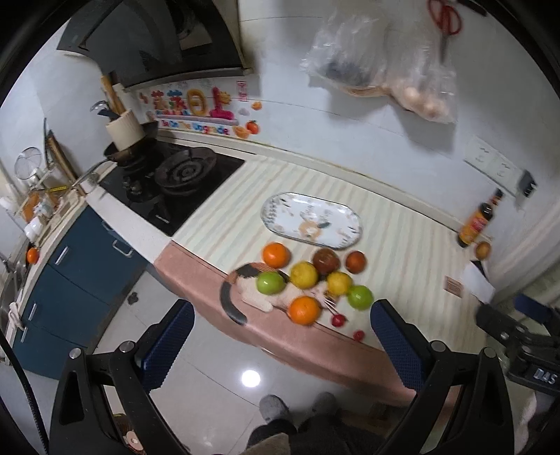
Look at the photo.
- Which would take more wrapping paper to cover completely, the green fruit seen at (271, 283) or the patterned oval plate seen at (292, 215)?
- The patterned oval plate.
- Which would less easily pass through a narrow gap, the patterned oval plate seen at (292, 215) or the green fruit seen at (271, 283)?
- The patterned oval plate.
